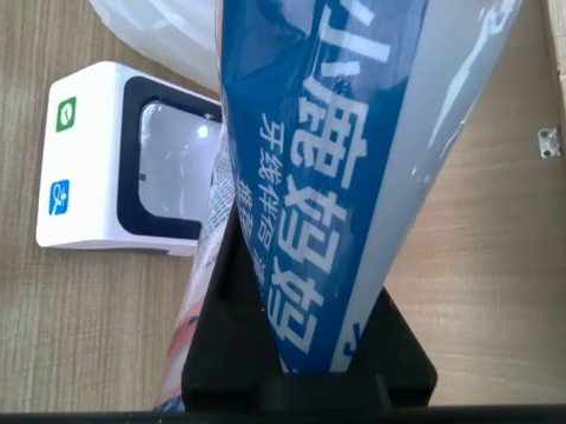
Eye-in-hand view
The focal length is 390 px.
In this photo, of the point at <99, 253> and the point at <59, 192>, the one closer to the camera is the point at <59, 192>.
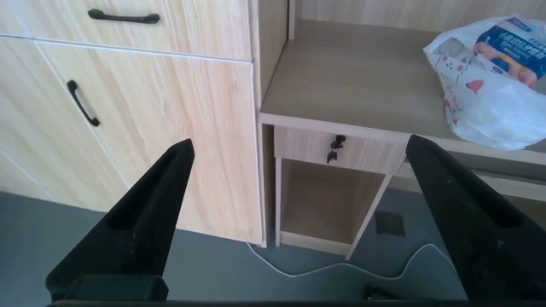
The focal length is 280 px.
In this photo, of the point at <273, 240> and the point at <229, 178>, the one closer to the camera is the point at <229, 178>.
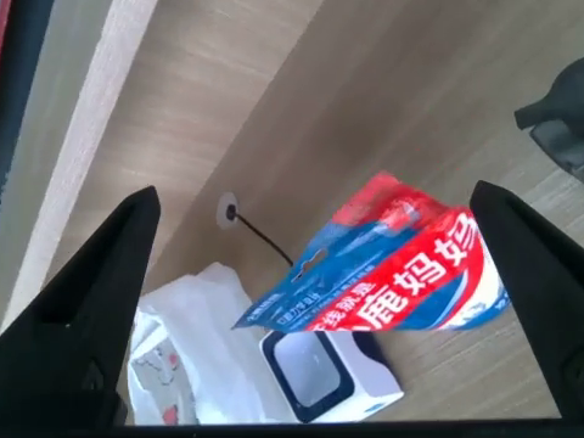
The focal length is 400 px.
In this photo, of the point at <290, 298> and the point at <50, 358>, the one closer to the camera is the point at <50, 358>.
